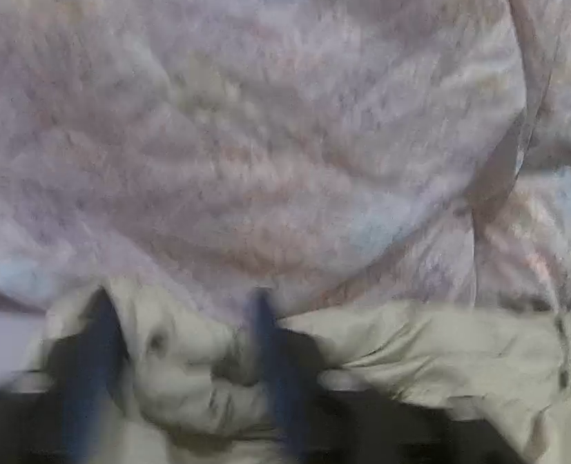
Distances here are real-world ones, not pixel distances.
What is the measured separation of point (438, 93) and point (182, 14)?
150mm

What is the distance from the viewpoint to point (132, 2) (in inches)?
6.49

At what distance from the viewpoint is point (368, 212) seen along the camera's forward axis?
0.764ft

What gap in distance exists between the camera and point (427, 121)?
233 mm

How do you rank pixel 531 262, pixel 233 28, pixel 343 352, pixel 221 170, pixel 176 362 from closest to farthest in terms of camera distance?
1. pixel 176 362
2. pixel 343 352
3. pixel 233 28
4. pixel 221 170
5. pixel 531 262

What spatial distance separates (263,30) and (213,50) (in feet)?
0.089

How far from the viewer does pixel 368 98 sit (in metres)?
0.217

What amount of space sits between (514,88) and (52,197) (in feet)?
0.941

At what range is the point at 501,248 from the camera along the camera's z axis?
0.295 meters

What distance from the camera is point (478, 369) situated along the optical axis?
0.518 feet

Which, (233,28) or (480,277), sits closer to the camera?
(233,28)

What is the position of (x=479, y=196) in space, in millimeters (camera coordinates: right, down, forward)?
(146, -23, 293)

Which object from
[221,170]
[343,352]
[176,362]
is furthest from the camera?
[221,170]

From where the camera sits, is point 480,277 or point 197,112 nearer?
point 197,112

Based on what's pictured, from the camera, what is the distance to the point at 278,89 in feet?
0.655

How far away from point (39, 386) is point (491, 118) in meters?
0.265

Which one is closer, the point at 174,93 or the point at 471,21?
the point at 174,93

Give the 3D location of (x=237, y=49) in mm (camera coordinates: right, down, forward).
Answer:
(-20, -86, 187)

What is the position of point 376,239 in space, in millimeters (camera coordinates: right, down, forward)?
(52, 5, 236)

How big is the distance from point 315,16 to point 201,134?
85 mm

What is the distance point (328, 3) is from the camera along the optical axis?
19.4 cm

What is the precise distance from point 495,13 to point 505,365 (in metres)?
0.204

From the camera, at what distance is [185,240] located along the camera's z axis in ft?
0.708
